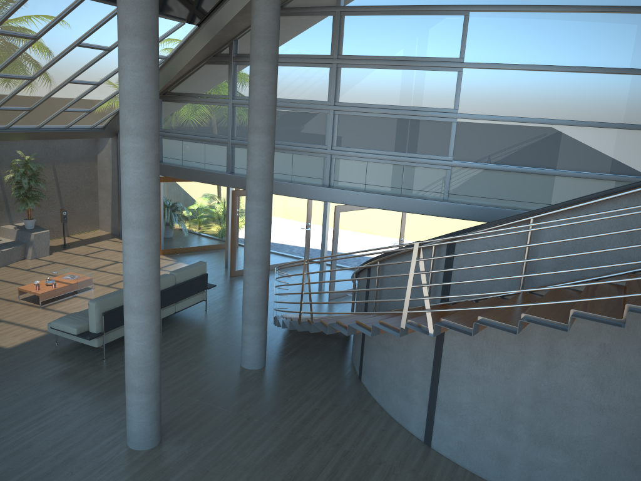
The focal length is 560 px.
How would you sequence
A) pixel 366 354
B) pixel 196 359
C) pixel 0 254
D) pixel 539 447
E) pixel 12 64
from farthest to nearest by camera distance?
1. pixel 0 254
2. pixel 12 64
3. pixel 196 359
4. pixel 366 354
5. pixel 539 447

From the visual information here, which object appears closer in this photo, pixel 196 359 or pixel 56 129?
pixel 196 359

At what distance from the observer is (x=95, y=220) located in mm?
15934

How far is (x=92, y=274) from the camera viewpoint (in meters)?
11.1

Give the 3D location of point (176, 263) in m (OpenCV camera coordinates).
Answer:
(-3.45, 0.56, 13.29)

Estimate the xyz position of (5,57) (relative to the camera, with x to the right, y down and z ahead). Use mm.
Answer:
(-5132, -2977, 9058)

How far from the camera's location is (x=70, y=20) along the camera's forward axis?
28.6ft

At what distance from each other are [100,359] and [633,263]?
724cm

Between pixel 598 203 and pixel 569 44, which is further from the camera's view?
pixel 569 44

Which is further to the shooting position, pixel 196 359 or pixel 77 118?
pixel 77 118

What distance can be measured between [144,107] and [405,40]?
646 cm

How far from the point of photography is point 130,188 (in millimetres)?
5537

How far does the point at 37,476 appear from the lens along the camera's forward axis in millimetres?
5696

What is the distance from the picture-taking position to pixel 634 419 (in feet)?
16.9

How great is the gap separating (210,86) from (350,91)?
354cm

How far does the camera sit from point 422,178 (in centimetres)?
1075

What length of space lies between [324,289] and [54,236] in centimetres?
773

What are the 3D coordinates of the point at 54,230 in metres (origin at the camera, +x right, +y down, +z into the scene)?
(-7.06, -0.27, 14.72)

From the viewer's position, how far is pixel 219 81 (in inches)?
491

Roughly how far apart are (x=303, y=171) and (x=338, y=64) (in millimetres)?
2287

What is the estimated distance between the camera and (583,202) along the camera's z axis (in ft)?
16.2

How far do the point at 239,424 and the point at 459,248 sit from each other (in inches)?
135

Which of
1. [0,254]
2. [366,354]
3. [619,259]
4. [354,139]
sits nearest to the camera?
[619,259]
